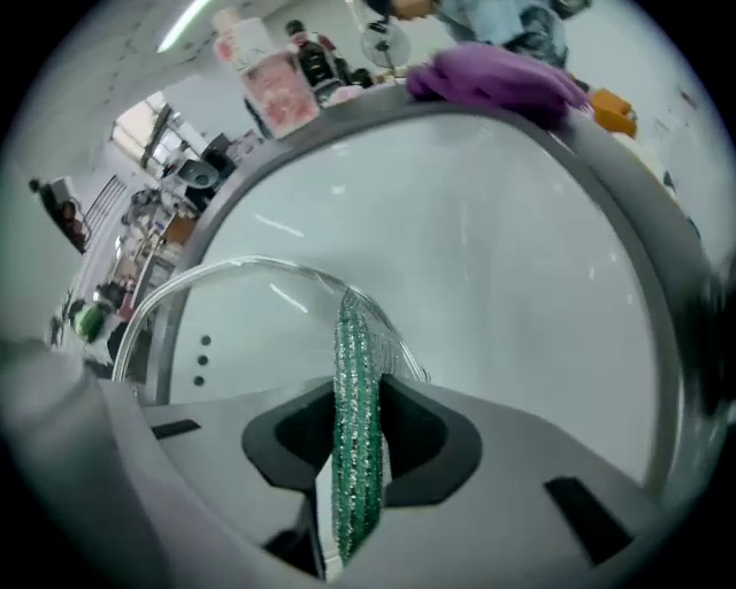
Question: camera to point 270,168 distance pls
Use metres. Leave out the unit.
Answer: 0.165

